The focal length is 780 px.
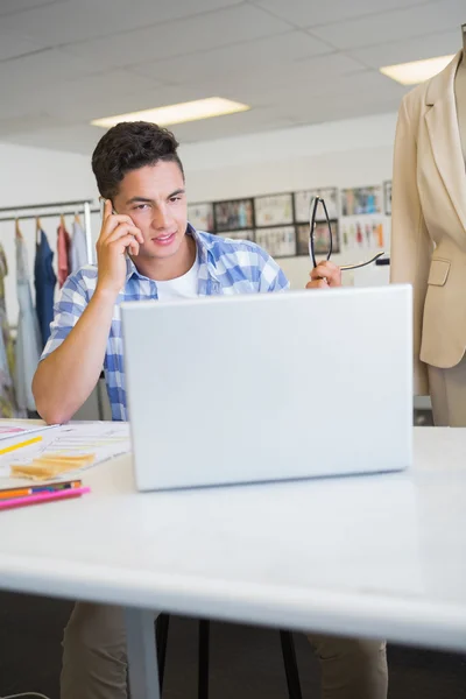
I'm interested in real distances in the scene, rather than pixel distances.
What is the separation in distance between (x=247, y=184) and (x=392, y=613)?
8055mm

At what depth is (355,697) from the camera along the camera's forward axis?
1.05 metres

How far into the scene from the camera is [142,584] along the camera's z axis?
0.61m

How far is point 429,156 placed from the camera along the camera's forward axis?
1763mm

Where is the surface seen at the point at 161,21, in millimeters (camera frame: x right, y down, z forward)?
(-366, -1676, 3990)

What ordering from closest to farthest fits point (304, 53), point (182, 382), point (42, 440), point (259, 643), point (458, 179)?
1. point (182, 382)
2. point (42, 440)
3. point (458, 179)
4. point (259, 643)
5. point (304, 53)

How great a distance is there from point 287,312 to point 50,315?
371cm

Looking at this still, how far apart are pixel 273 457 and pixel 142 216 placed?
3.00ft

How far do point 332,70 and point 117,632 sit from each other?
4968mm

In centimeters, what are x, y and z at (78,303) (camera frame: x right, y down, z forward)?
(-33, -10, 168)

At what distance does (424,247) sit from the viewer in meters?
1.90

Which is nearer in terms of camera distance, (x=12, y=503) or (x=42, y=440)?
(x=12, y=503)

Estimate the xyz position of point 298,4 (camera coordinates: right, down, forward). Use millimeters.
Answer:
(326, -1711, 3867)

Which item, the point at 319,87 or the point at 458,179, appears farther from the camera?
the point at 319,87

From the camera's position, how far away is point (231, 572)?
24.1 inches

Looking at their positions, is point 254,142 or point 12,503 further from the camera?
point 254,142

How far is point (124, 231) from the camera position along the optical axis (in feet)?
4.97

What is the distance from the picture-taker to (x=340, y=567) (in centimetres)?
61

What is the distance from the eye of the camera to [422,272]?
1912 mm

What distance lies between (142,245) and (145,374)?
34.1 inches

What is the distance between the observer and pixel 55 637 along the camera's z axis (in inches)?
85.4

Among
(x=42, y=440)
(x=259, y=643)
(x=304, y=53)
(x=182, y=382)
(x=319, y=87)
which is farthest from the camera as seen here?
(x=319, y=87)

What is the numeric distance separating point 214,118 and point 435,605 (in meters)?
6.84
